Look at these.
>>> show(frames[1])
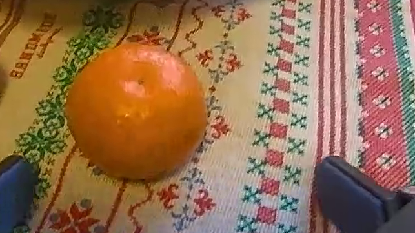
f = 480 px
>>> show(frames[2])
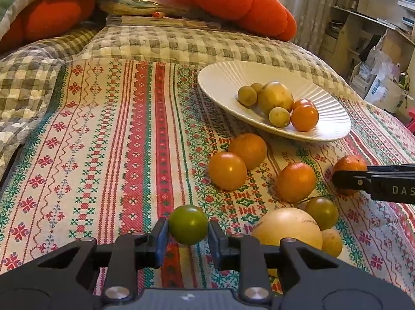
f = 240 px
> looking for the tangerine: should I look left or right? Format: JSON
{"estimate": "right"}
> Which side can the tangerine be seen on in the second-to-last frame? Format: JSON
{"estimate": "left"}
